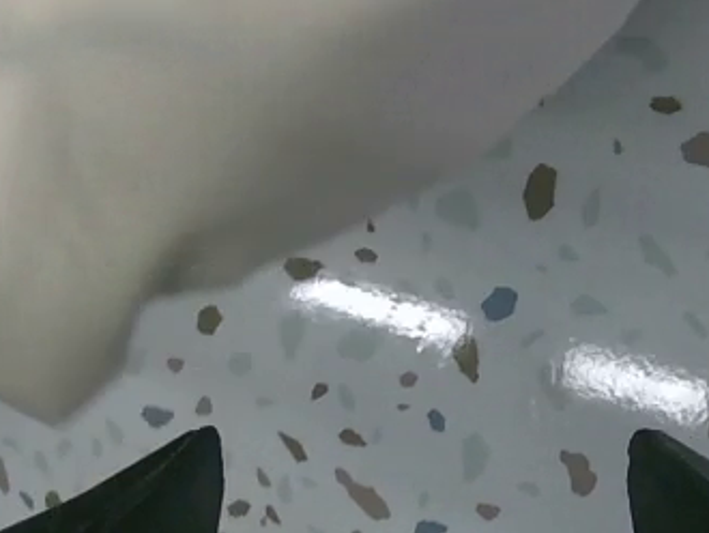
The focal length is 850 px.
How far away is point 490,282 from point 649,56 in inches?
3.90

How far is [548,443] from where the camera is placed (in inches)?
12.66

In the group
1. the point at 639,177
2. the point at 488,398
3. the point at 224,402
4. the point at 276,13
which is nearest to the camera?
the point at 276,13

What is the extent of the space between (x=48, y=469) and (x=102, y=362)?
345mm

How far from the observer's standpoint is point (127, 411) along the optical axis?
0.425m

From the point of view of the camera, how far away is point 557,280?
313 mm

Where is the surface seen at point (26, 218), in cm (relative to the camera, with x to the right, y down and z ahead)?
(-5.1, -0.7, 13.7)

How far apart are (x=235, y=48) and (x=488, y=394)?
225 mm

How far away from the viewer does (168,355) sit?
0.408 m

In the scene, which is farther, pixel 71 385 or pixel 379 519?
pixel 379 519

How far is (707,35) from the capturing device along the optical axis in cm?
28.0

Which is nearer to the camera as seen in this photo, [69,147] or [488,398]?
[69,147]

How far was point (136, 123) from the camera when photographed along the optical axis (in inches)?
5.38

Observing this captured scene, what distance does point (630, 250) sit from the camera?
0.299 m

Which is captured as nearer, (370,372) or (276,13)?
(276,13)

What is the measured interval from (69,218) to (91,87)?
0.80 inches

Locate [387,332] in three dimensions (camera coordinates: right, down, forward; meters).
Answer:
(0.014, 0.027, 0.350)

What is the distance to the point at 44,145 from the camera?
13.7 centimetres

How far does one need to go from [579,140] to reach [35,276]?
217mm

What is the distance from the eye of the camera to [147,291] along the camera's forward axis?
143mm

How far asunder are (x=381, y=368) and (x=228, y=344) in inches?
3.07

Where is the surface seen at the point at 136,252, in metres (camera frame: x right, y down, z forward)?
(-0.034, -0.002, 0.139)

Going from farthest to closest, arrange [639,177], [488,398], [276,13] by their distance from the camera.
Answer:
1. [488,398]
2. [639,177]
3. [276,13]
